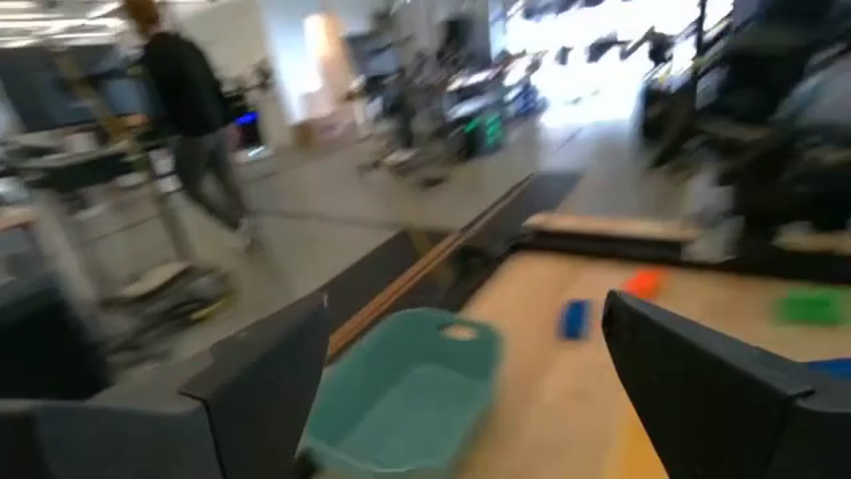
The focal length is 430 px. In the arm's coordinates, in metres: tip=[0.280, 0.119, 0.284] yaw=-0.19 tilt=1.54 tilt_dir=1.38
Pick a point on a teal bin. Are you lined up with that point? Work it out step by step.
Teal bin: pixel (406, 390)
Where the gripper would land if it went straight down: below the image
Offset right in the image ≈ -0.083 m
Offset up in the image ≈ 0.308 m
Image right, in the arm's axes = (cos(yaw), sin(yaw)) = (cos(-0.19), sin(-0.19)) = (0.982, -0.189)
Image up, in the arm's axes = (-sin(yaw), cos(yaw)) = (0.189, 0.982)
Move = offset right × image right + offset up × image up = -0.083 × (0.982, -0.189) + 0.308 × (0.189, 0.982) = (-0.023, 0.318) m
Target = tip + move = (0.280, 0.119) + (-0.023, 0.318) = (0.257, 0.437) m
Length of the move = √((-0.023)² + 0.318²) = 0.319 m
Lined up (within 0.02 m)? 0.319 ≥ 0.02, so no
